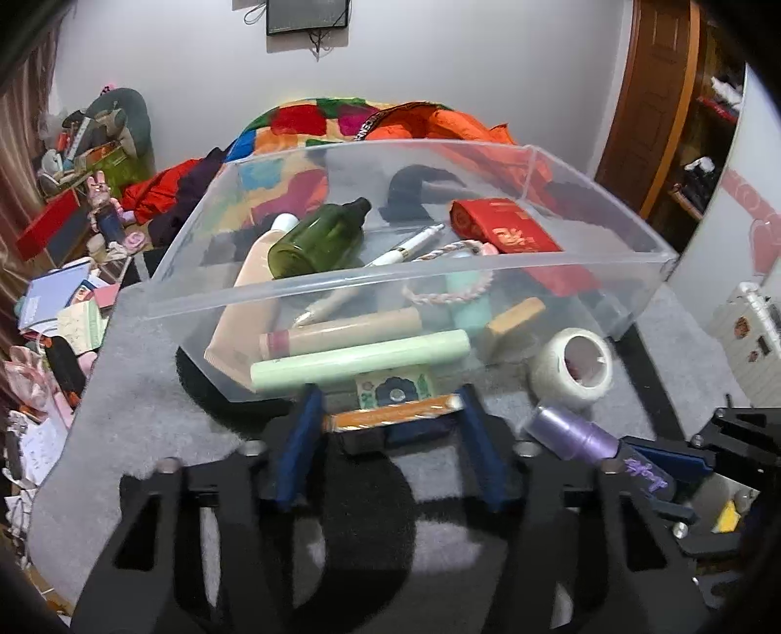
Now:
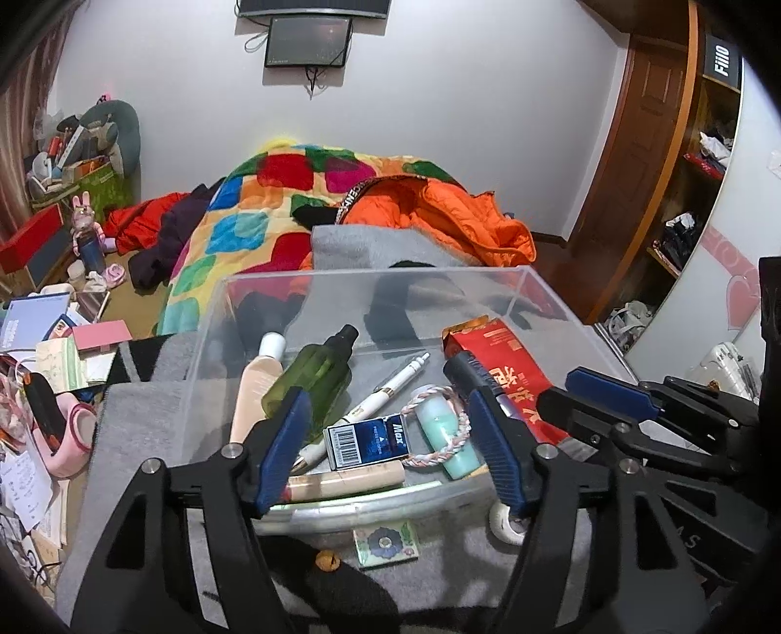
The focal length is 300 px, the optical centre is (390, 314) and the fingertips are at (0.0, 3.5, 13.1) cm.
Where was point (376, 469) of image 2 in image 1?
[387, 315]
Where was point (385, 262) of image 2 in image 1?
[398, 166]
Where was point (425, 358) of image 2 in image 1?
[439, 228]
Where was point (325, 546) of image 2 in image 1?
[328, 411]
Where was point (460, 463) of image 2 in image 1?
[482, 312]
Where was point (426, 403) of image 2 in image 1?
[442, 257]
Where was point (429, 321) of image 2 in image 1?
[443, 208]
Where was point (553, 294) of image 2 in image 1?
[565, 165]
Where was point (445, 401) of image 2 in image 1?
[463, 259]
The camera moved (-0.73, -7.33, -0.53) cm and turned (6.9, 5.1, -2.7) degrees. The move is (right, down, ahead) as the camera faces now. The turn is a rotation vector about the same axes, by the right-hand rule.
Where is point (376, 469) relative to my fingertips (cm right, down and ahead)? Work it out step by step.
Match in image 1: (387, 315)
Lens distortion: too large to triangulate
Depth ≈ 16.0 cm
Right of the camera ≈ -0.9 cm
Down from the camera ≈ 9.2 cm
From the fingertips = (right, down, depth) - fingertips = (-0.9, 9.2, 16.0) - (0.0, 3.5, 13.1) = (-0.9, 5.7, 2.9) cm
Would closing now pinch that exact spot? no
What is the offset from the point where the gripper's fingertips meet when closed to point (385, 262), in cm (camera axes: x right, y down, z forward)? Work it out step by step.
Match in image 1: (398, 166)
Lens distortion: too large to triangulate
Depth ≈ 34.9 cm
Right of the camera ≈ -0.6 cm
Down from the camera ≈ -6.2 cm
From the fingertips = (right, down, depth) - fingertips = (-0.6, -6.2, 34.9) - (0.0, 3.5, 13.1) = (-0.6, -9.7, 21.8) cm
Would closing now pinch that exact spot? no
